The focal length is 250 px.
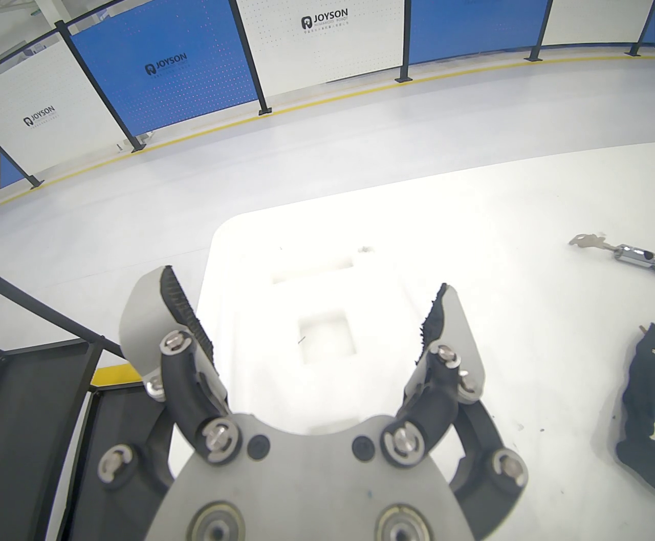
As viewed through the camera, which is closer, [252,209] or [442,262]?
[442,262]

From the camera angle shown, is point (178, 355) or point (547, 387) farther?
point (547, 387)

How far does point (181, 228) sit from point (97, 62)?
5.956ft

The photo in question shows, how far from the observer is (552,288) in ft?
0.816

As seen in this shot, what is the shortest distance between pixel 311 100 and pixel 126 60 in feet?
5.243

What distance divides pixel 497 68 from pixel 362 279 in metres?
3.268

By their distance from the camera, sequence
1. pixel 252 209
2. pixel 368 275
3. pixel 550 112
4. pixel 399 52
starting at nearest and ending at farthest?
pixel 368 275 → pixel 252 209 → pixel 550 112 → pixel 399 52

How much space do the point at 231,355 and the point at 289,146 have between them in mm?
1928

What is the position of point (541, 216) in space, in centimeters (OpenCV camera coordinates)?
(30.6, -7.8, 31.1)

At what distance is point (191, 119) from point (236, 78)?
636mm

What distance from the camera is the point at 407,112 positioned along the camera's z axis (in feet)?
6.071

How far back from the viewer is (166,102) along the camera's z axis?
2143 millimetres

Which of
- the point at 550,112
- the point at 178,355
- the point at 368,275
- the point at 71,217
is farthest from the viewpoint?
the point at 71,217

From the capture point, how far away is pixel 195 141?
2234 mm

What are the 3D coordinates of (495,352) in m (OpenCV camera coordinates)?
(0.170, 0.072, 0.221)

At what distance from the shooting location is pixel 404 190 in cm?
38.2

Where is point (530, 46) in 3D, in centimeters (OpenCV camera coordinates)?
(216.3, -227.2, 213.0)

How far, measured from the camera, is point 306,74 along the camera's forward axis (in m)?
2.169

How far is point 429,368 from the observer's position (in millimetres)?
83

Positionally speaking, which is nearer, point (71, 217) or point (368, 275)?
point (368, 275)

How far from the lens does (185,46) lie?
1857 millimetres

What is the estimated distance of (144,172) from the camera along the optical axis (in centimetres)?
204.6

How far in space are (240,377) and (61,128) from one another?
3442mm
